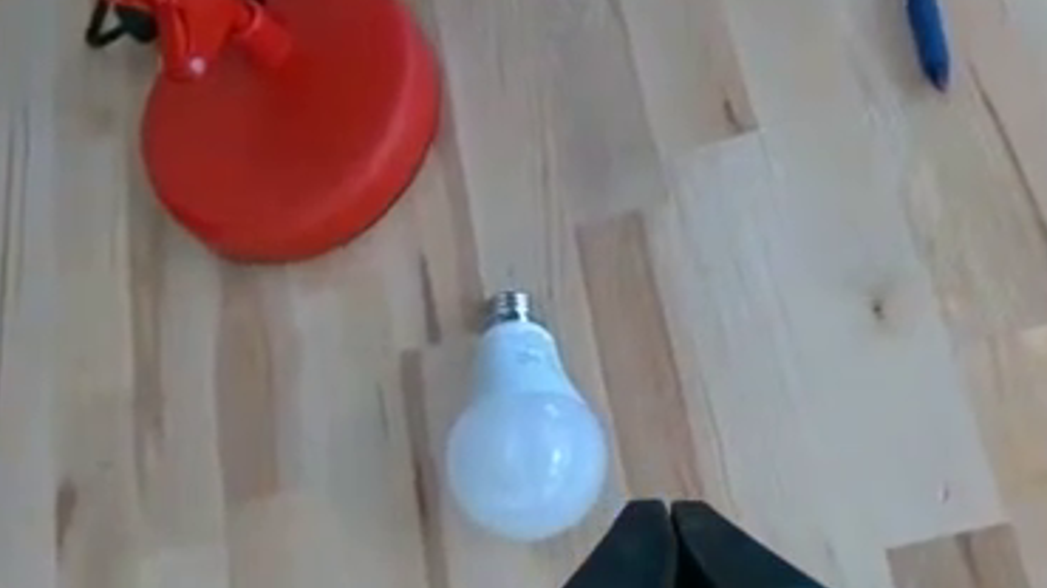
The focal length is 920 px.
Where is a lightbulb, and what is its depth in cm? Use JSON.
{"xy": [527, 439], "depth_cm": 31.7}
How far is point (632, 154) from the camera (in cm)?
39.9
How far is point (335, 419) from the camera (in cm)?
39.9
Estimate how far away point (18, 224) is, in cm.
47.7
